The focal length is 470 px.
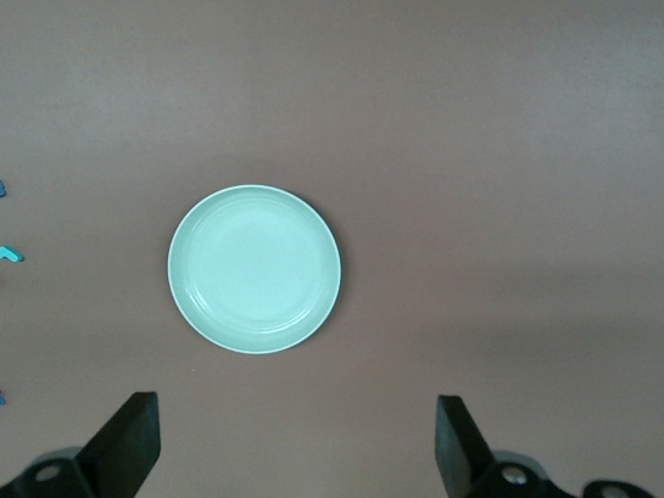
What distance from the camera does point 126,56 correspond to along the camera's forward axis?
0.53m

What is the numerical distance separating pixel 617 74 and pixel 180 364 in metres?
0.62

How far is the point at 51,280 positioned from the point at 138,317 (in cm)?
11.5

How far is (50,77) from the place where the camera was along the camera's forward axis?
535mm

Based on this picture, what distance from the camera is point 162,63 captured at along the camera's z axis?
0.53 m

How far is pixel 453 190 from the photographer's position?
545 millimetres

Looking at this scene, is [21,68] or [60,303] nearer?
[21,68]

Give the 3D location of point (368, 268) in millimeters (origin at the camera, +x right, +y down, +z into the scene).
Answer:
(43, 23, 564)

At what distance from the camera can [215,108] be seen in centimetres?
53.6

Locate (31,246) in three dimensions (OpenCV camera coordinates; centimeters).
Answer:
(-36.7, -0.3, 57.1)

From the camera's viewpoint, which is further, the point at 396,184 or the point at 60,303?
the point at 60,303

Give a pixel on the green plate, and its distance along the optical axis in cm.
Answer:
[254, 269], 56.3 cm

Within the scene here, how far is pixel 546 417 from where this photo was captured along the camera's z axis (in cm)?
59.0

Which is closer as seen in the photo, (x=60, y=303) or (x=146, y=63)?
(x=146, y=63)

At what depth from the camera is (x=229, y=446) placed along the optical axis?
611 millimetres

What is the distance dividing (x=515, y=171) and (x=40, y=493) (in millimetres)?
536

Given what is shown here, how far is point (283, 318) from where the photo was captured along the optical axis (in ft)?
1.87

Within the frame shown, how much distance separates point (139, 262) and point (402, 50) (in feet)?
1.30
